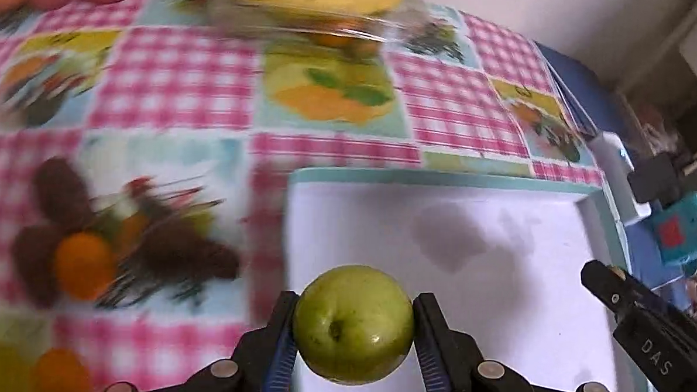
With only the camera's flash as light, would the green apple seen at (x=354, y=321) receive more flash light than the orange seen at (x=84, y=260)? yes
The orange seen at (x=84, y=260) would end up on which side, right or left, if the picture were turned through 180°? right
Which of the two gets the smaller horizontal pixel coordinate, the green apple seen at (x=354, y=321) or the orange seen at (x=84, y=260)? the orange
Which statement about distance from the camera is false: the orange seen at (x=84, y=260) is nearer or the green apple seen at (x=354, y=321) is nearer? the orange is nearer
To move the white tray seen at (x=500, y=250) toward the frame edge it is already nearest, should the wrist yaw right or left? left
